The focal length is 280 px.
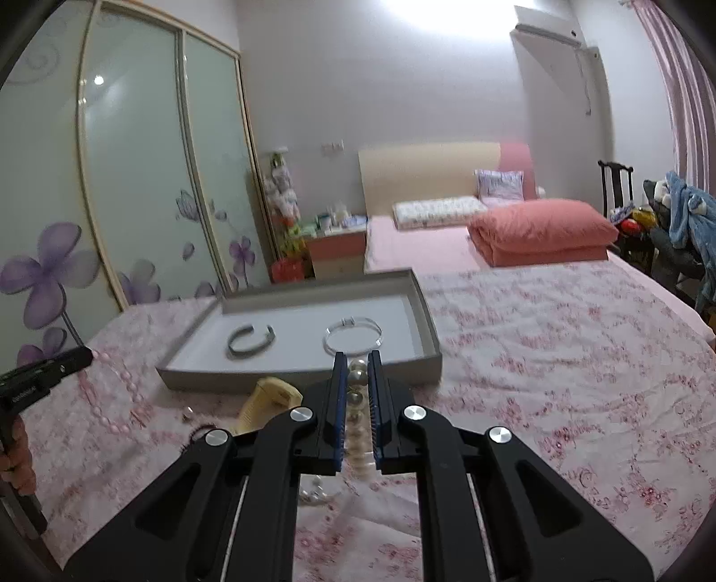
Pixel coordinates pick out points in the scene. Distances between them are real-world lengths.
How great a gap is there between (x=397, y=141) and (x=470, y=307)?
6.645 ft

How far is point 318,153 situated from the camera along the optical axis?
2.05 m

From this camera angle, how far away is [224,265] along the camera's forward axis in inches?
63.46

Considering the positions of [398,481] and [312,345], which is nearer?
[398,481]

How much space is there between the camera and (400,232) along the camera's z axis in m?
1.75

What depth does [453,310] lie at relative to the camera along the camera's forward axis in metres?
0.35

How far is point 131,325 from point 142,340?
4.89 inches

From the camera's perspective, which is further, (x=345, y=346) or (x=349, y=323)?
(x=349, y=323)

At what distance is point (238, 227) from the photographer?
1.83m

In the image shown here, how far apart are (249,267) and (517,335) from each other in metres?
1.98

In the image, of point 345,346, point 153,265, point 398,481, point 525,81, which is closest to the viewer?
point 398,481

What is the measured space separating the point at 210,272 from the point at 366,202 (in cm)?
129.2

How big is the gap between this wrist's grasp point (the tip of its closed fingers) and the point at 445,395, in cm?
13.7

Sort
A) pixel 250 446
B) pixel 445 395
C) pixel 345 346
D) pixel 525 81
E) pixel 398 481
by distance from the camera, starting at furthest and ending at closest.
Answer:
pixel 525 81, pixel 345 346, pixel 445 395, pixel 398 481, pixel 250 446

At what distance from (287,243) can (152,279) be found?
1231 mm

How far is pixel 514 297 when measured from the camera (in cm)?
34.7

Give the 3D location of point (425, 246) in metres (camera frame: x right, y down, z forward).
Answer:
(0.370, -0.241, 1.472)

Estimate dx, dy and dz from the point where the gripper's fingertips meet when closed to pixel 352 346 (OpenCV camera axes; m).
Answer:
(-0.007, 0.028, 0.185)

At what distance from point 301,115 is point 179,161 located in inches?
44.97

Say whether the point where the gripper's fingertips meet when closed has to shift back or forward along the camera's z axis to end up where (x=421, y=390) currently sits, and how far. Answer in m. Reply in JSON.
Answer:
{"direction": "forward", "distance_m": 0.109}

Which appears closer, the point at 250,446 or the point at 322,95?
the point at 250,446

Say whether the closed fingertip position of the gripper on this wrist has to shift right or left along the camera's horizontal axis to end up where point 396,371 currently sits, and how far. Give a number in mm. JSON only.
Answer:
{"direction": "right", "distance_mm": 33}

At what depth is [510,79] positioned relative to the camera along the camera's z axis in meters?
1.58

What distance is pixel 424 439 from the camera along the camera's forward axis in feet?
0.20

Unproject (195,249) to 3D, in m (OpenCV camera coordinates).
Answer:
(-0.934, -0.237, 1.383)

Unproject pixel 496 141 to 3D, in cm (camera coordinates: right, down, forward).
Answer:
(116.5, -125.2, 185.4)

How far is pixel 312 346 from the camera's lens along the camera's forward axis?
0.33 metres
